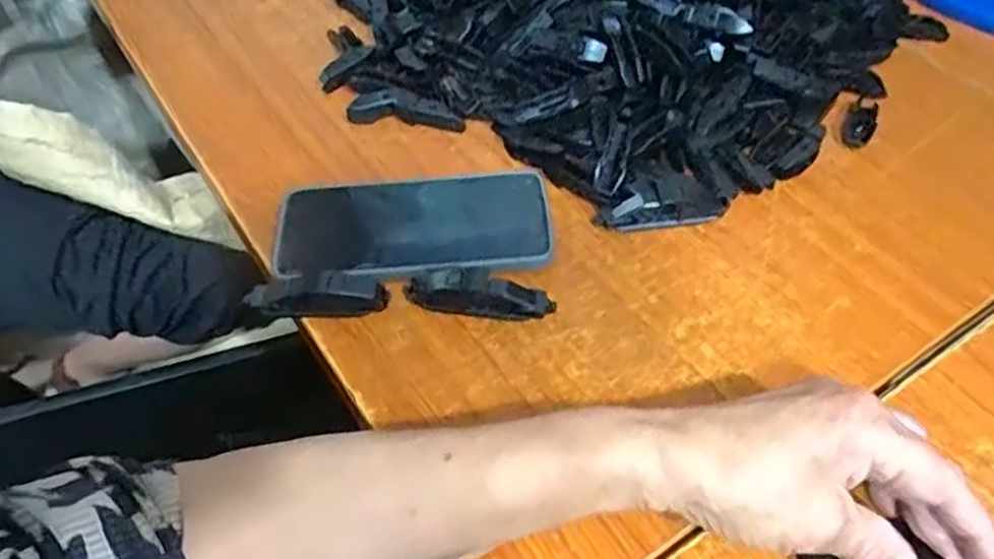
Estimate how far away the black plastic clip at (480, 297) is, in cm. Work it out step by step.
Edges: (406, 286), (557, 306)
Real size across the view ~ 8.5 cm
Size in the image = sqrt((557 - 406)**2 + (306 - 286)**2) = 152 px
Focal length ~ 750 px
Depth = focal length * real size / size in the image = 750 * 8.5 / 152 = 41.9 cm
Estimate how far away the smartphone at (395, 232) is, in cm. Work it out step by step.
Edges: (274, 241), (552, 222)
Real size across the view ~ 16.8 cm
Size in the image = sqrt((552 - 274)**2 + (241 - 222)**2) = 279 px
Depth = focal length * real size / size in the image = 750 * 16.8 / 279 = 45.2 cm
